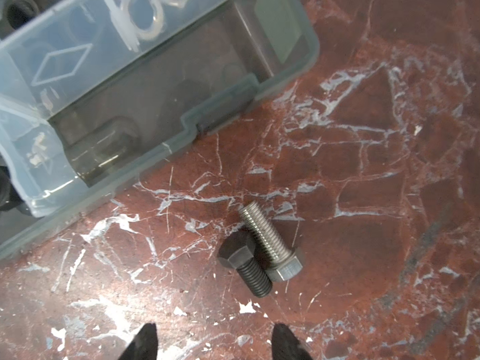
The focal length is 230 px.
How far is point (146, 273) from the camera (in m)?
0.165
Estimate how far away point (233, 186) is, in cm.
16.0
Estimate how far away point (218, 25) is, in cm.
14.8
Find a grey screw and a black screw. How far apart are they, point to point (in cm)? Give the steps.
Grey screw: pixel (286, 265), depth: about 14.2 cm
Black screw: pixel (236, 249), depth: about 14.1 cm
Difference across the image: about 3.2 cm
Depth difference = 14.2 - 14.1 = 0.1 cm
Total distance = sqrt(difference across the image^2 + depth difference^2) = sqrt(3.2^2 + 0.1^2) = 3.2 cm
